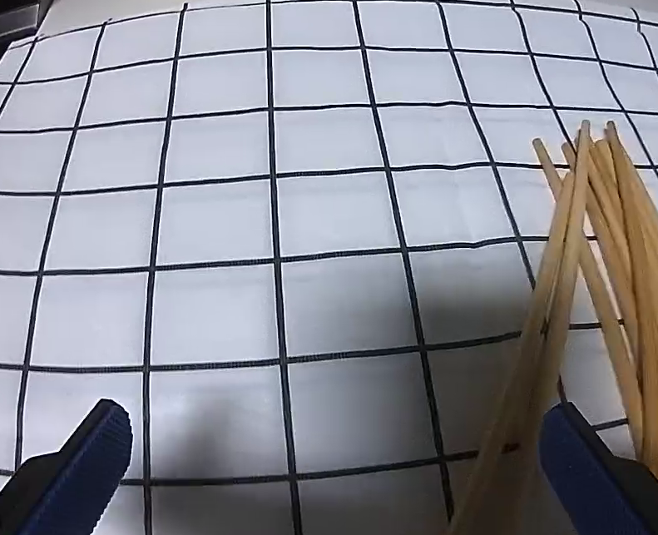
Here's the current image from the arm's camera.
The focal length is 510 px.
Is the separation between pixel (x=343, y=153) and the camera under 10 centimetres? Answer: no
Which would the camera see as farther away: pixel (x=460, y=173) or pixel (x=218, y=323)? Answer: pixel (x=460, y=173)
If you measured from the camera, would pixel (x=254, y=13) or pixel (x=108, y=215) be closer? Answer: pixel (x=108, y=215)
